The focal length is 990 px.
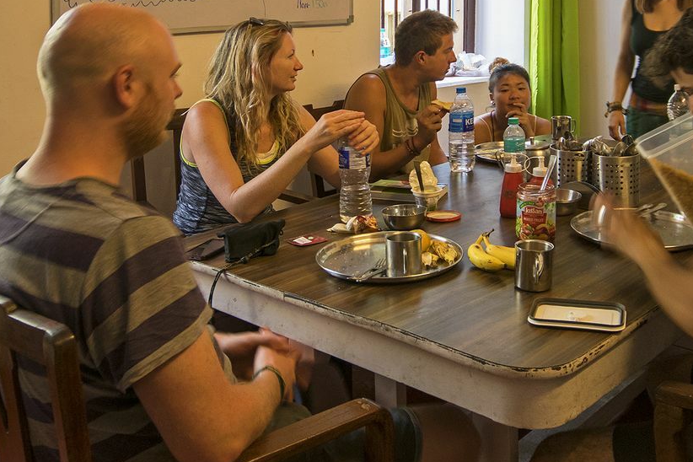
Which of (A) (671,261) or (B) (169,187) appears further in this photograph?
(B) (169,187)

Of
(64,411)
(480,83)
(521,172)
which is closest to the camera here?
(64,411)

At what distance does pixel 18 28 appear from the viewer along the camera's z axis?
2.97 m

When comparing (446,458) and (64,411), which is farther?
(446,458)

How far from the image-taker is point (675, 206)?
2460 mm

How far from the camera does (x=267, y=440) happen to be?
4.57 ft

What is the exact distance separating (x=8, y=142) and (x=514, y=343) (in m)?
1.95

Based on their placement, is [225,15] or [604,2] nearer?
[225,15]

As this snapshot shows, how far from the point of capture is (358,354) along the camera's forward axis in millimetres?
1730

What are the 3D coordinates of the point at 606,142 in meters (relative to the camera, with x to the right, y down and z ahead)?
(0.73, -0.25, 2.73)

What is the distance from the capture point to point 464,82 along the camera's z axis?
4.92 metres

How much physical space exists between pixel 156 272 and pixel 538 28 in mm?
4054

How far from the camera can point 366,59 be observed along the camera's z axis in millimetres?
4204

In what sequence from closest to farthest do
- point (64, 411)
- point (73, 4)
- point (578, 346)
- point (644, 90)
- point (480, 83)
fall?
point (64, 411), point (578, 346), point (73, 4), point (644, 90), point (480, 83)

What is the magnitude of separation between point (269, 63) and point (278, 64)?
0.03 metres

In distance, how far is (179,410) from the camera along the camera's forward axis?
125 centimetres

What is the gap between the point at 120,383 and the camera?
4.07 feet

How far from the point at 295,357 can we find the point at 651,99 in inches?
111

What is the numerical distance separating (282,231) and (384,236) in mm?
282

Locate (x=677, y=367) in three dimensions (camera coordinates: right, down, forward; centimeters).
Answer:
(67, 27, 200)

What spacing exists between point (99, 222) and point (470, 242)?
1.09 meters

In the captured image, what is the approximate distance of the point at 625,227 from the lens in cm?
162

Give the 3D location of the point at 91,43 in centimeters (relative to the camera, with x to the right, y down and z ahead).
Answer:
(-34, -25, 134)
